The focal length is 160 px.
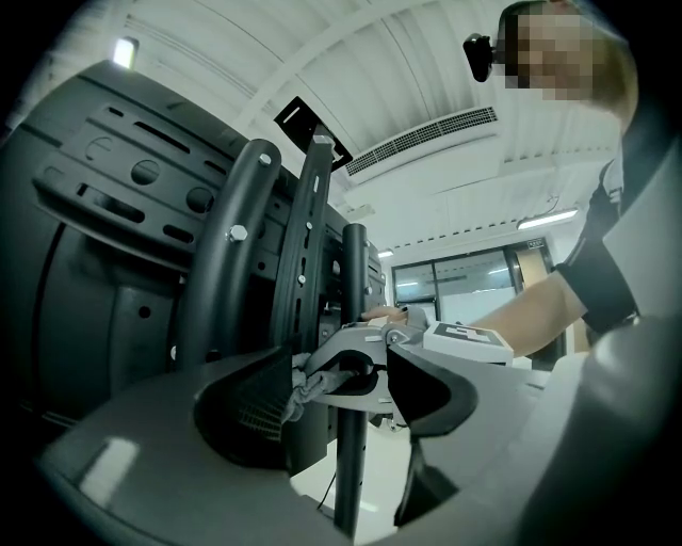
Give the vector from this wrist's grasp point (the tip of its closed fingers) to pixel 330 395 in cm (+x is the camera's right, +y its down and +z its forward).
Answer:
(-1.8, 8.2, 3.7)

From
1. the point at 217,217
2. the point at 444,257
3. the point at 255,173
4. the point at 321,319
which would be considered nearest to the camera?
the point at 217,217

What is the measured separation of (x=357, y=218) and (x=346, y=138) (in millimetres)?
1181

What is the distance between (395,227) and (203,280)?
3.040 metres

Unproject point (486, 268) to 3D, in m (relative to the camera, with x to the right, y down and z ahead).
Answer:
(3.152, -0.018, 2.776)

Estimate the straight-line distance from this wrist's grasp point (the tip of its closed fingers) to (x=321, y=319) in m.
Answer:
0.184

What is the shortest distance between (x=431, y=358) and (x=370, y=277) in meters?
0.357

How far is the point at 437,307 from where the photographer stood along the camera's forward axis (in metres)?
3.116

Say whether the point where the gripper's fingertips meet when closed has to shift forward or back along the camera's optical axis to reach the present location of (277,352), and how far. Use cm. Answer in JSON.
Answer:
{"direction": "back", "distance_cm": 3.2}

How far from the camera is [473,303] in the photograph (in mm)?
2766

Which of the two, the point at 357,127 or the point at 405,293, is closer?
the point at 357,127

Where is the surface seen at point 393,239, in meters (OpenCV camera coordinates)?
(1.116, -0.618, 3.234)

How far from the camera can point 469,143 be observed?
0.917 metres

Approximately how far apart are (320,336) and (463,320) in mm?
3726

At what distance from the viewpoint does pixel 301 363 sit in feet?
0.536

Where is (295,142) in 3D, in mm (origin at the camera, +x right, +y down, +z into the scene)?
(-140, -401, 423)

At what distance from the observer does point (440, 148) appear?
1.046 meters

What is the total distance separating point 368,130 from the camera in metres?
1.214

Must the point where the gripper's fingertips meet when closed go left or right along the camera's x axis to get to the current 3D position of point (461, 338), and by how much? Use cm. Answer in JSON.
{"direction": "right", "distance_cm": 7.6}

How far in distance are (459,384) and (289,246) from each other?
21.7 centimetres

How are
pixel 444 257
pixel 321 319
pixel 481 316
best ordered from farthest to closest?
pixel 444 257, pixel 481 316, pixel 321 319

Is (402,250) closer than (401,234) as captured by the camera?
No

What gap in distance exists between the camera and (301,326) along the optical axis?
203 mm

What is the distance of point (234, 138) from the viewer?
25.9 cm

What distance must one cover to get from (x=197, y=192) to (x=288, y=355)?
0.601 feet

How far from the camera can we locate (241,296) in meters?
0.112

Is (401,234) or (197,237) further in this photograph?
(401,234)
